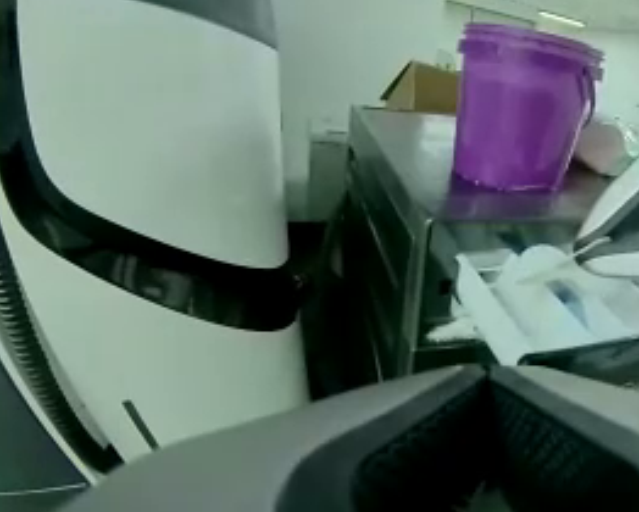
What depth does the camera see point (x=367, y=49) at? Approximately 146.4 centimetres.
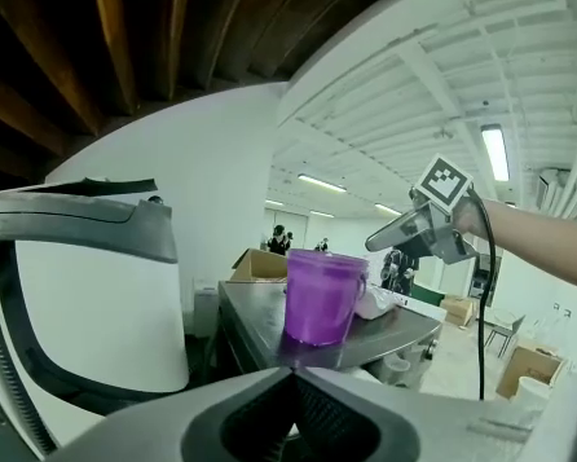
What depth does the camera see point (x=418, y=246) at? Approximately 30.3 centimetres.
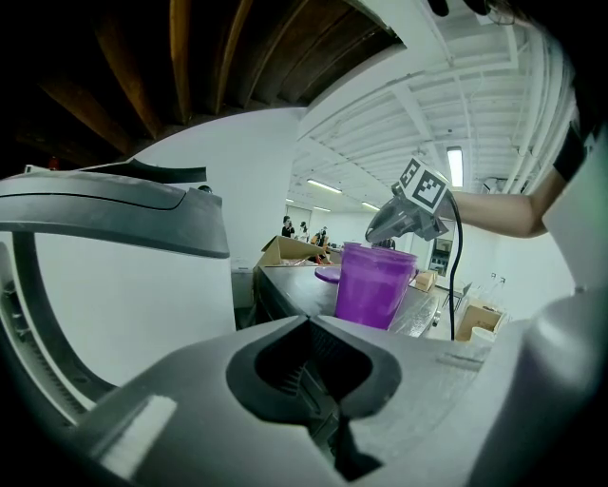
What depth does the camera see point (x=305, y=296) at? Approximately 38.0 centimetres.
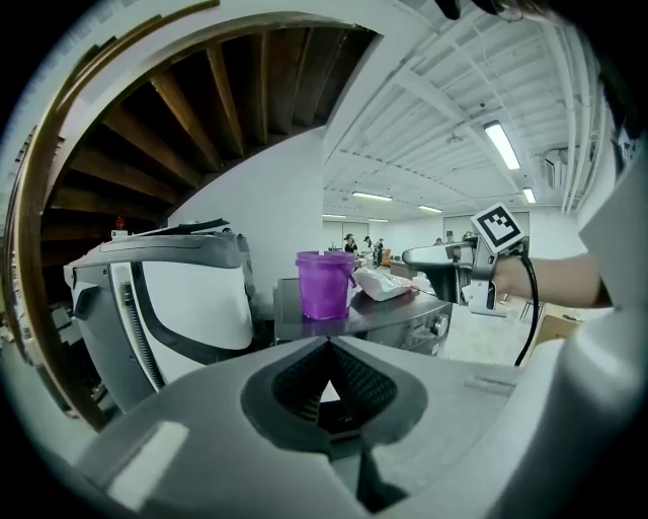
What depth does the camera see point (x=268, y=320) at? Approximately 171.9 centimetres.
